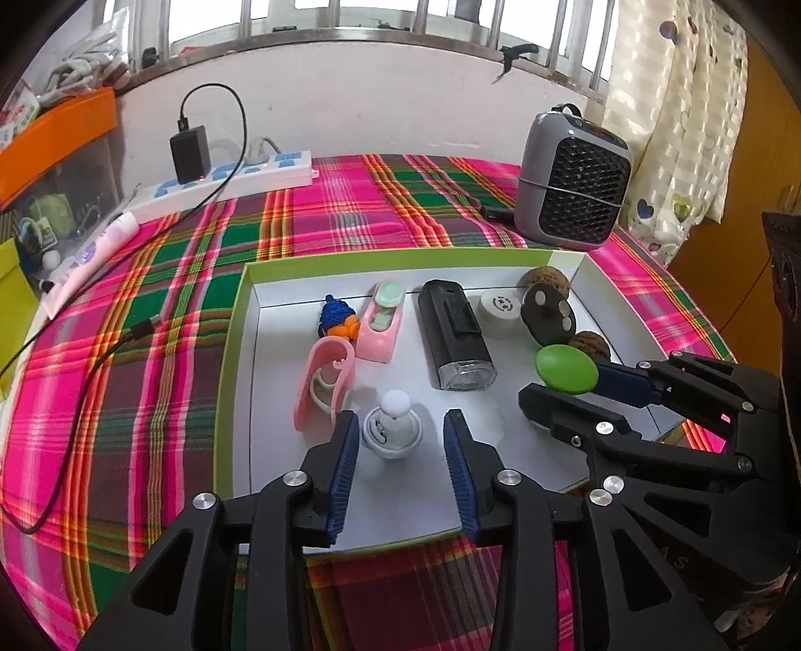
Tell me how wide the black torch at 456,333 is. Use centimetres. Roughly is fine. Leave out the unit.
3

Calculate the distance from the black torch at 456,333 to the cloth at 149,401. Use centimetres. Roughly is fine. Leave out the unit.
18

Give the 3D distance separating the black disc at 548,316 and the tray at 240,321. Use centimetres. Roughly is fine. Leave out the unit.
17

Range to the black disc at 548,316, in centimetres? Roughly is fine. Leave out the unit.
17

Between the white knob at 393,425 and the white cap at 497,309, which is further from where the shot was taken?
white cap

